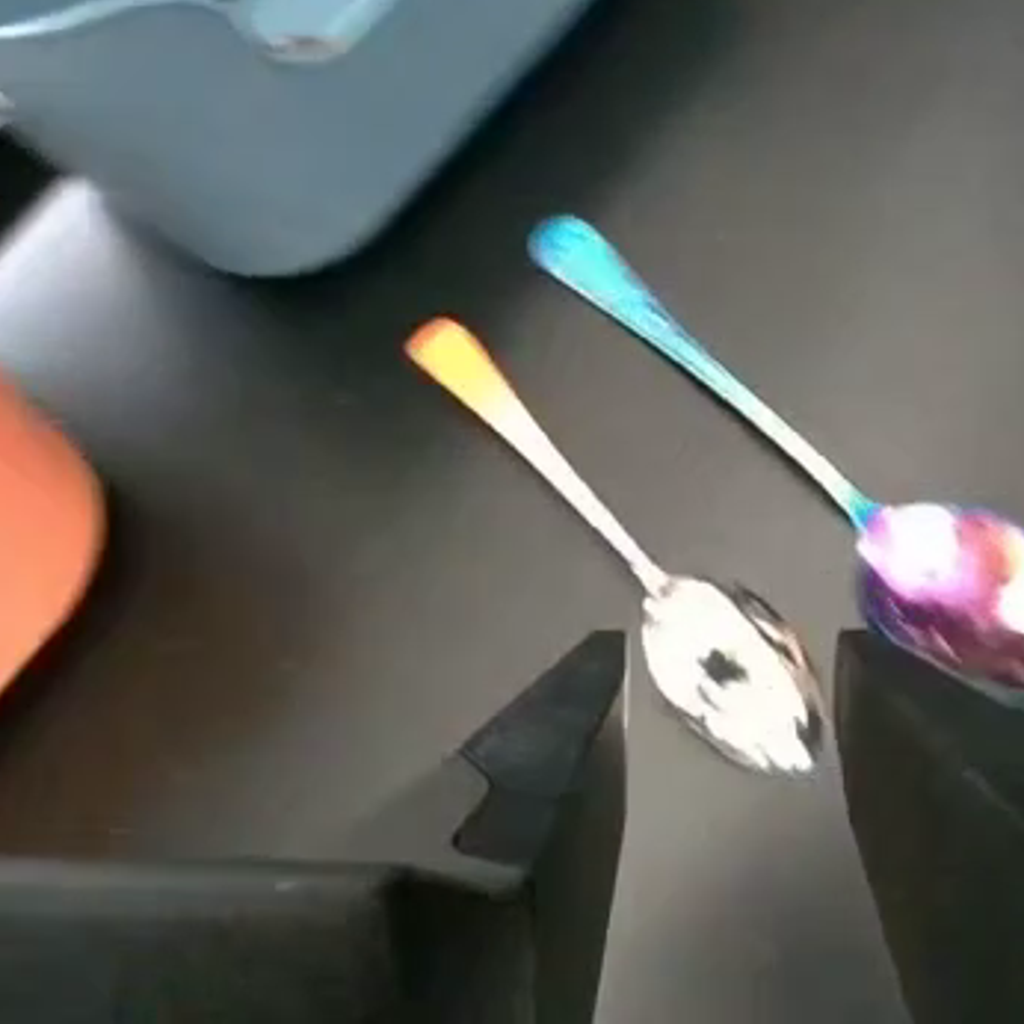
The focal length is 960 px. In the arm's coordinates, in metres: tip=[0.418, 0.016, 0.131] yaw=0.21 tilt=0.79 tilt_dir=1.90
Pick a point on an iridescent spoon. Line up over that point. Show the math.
Iridescent spoon: at (987, 593)
Going straight down, the gripper lands at: (752, 813)
Error right in the image ~ 0.055 m
Error up in the image ~ 0.043 m
Image right, in the arm's axes = (cos(yaw), sin(yaw)) = (cos(0.21), sin(0.21)) = (0.978, 0.208)
Image up, in the arm's axes = (-sin(yaw), cos(yaw)) = (-0.208, 0.978)
Move = error right * image right + error up * image up = 0.055 * (0.978, 0.208) + 0.043 * (-0.208, 0.978) = (0.045, 0.053) m
Target = tip + move = (0.418, 0.016) + (0.045, 0.053) = (0.463, 0.069) m
Distance to move = sqrt(0.045**2 + 0.053**2) = 0.070 m
Lined up before moving (within 0.02 m)? 0.070 >= 0.02, so no
